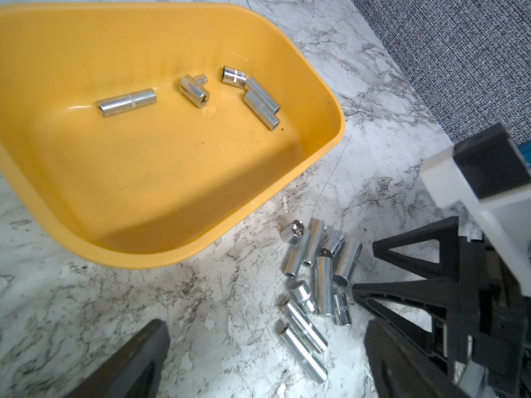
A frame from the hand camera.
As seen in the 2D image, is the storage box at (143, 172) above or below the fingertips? Above.
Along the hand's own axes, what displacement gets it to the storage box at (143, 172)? 9.2 centimeters left, 2.9 centimeters up and 10.1 centimeters forward.
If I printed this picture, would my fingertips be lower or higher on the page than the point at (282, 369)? Higher.
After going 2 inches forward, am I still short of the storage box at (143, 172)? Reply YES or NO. YES.
